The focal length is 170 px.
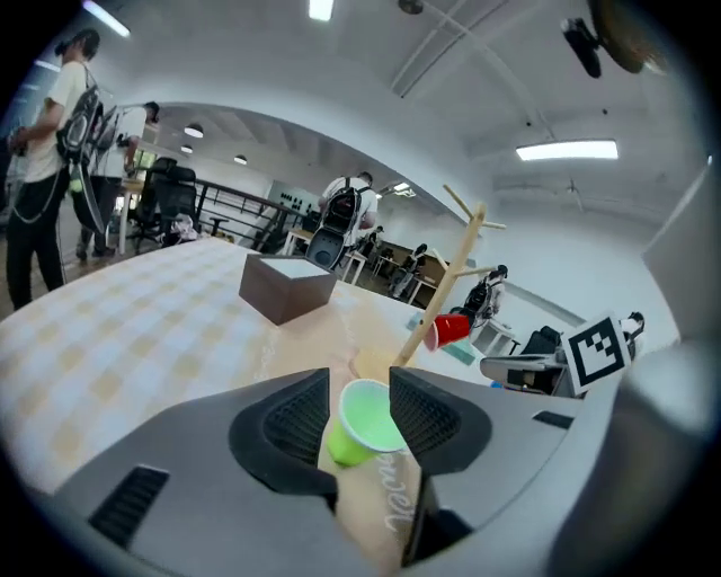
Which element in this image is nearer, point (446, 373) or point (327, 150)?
point (446, 373)

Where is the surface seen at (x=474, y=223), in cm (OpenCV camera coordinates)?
(17.9, -10.0, 22.9)

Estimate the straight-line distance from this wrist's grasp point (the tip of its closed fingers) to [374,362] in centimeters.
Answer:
22.0

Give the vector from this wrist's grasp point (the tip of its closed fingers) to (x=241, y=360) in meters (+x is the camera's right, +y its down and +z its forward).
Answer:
(-0.173, 0.047, 0.089)

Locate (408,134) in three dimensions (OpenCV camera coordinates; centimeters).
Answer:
(80.3, -257.2, 224.4)

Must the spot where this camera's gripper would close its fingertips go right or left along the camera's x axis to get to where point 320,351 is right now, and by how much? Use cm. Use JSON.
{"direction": "left", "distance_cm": 8.1}

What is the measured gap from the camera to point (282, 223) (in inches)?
94.74

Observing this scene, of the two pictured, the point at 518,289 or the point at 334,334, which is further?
the point at 518,289

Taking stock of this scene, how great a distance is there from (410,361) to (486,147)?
3927 millimetres

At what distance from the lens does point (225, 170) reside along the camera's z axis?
128.86 inches

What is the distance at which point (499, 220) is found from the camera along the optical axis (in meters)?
3.144

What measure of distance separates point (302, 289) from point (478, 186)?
4.209 m

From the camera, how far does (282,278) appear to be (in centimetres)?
29.0

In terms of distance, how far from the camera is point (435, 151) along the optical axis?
244.1 centimetres

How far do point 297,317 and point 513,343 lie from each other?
11.649 feet

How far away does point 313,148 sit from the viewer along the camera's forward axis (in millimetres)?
3669

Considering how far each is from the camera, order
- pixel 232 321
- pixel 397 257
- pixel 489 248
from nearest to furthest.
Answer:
1. pixel 232 321
2. pixel 489 248
3. pixel 397 257

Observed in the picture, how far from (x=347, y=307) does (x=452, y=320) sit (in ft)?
1.053

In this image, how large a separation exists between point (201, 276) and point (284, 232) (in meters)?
2.838

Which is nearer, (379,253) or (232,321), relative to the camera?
(232,321)

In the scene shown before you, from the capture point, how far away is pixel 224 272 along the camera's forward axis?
38.6cm

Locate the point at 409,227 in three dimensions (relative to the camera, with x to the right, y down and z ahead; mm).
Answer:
(1663, -2059, 5506)

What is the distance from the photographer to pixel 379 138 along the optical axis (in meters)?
2.203

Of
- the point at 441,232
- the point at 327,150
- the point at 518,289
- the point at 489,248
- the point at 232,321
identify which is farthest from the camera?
the point at 441,232

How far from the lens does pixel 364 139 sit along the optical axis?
2.175 m

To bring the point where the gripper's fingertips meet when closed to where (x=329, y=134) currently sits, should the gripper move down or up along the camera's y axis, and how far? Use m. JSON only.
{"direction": "up", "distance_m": 2.360}

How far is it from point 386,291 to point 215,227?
156.85 inches
